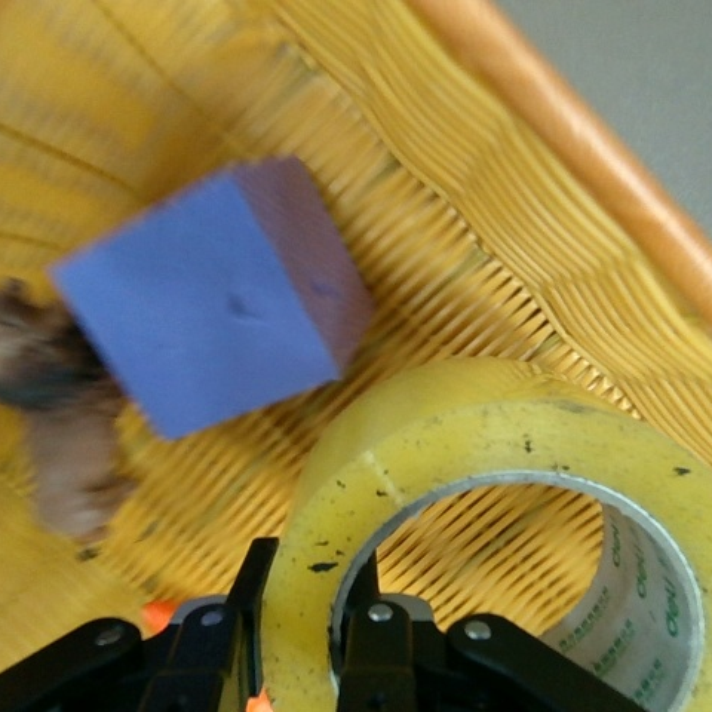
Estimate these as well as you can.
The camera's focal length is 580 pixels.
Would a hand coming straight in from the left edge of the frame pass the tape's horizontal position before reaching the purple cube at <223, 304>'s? no
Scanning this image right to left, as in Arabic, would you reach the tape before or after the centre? before
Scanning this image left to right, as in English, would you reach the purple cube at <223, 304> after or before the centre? before
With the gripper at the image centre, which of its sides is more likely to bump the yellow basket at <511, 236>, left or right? right
